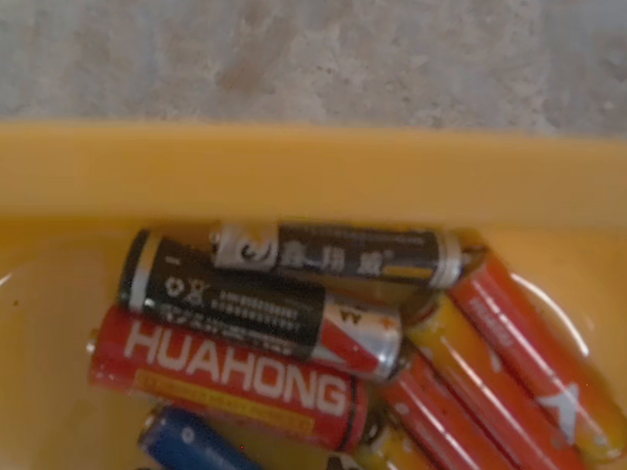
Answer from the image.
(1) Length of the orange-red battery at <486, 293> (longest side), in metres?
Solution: 0.042
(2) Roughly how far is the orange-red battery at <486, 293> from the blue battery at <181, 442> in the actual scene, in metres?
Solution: 0.057
